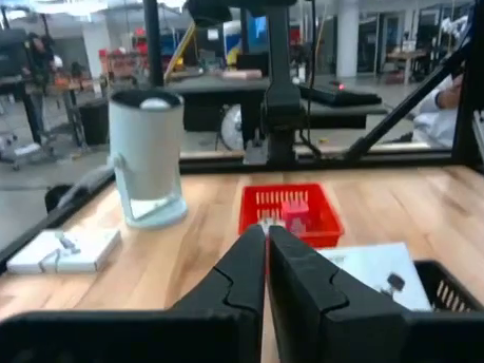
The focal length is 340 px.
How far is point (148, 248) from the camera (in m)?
0.462
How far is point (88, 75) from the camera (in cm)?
410.9
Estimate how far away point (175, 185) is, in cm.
57.1
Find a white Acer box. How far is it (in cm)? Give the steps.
Location: (61, 251)
Opposite edges: (18, 252), (110, 250)
Span in the image = √((110 − 18)² + (252 − 250)²) = 92 px
Physical span ≈ 12.0 cm
Depth = focal length × physical span / span in the image = 340 × 12.0 / 92 = 44.3 cm
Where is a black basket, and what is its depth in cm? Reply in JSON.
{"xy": [450, 299], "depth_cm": 27.5}
